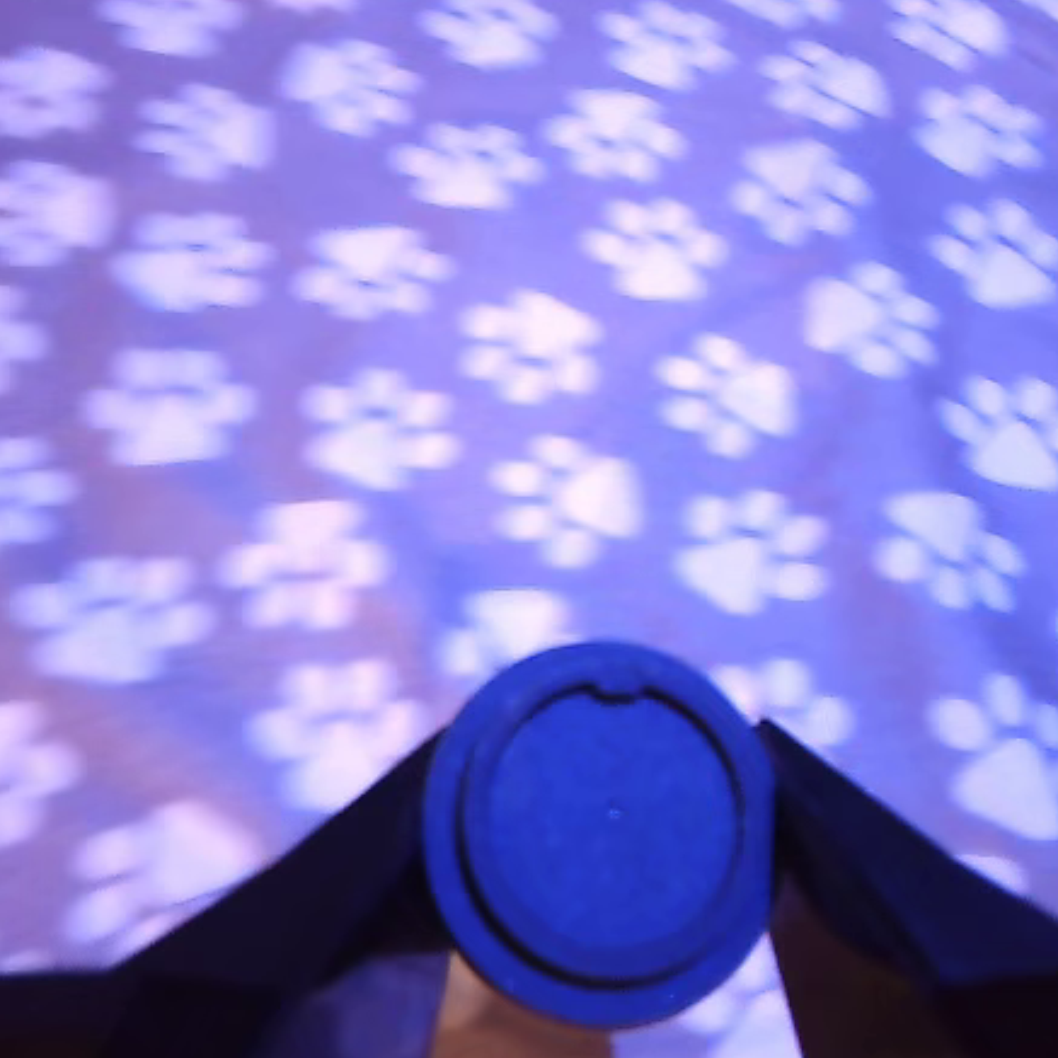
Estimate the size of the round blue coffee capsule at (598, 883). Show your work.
True size ≈ 3.4 cm
Opposite edges: (598, 642), (598, 1025)
Size in the image = 1025 − 642 = 383 px
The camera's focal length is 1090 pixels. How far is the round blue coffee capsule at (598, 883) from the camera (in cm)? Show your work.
Distance from the camera = focal length × true size ÷ size in the image = 1090 × 3.4 ÷ 383 = 9.7 cm
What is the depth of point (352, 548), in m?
0.241
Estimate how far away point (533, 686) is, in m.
0.105
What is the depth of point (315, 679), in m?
0.229
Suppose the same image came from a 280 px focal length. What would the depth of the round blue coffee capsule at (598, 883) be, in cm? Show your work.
Distance from the camera = focal length × true size ÷ size in the image = 280 × 3.4 ÷ 383 = 2.5 cm
